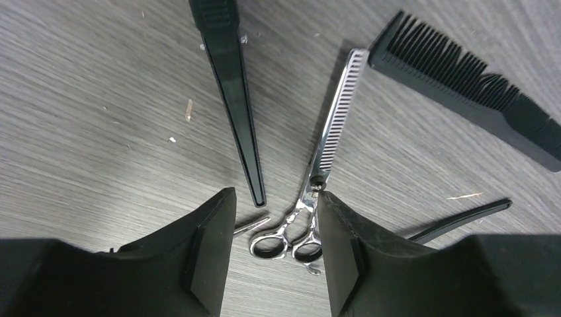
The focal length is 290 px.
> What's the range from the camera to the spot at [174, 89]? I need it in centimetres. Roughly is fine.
Approximately 12 cm.
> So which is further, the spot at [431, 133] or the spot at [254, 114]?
The spot at [431, 133].
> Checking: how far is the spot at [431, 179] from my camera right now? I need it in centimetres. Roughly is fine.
Approximately 18 cm.
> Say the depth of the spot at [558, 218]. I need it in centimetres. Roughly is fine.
Approximately 23 cm.
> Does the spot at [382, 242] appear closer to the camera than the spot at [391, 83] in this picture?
Yes.
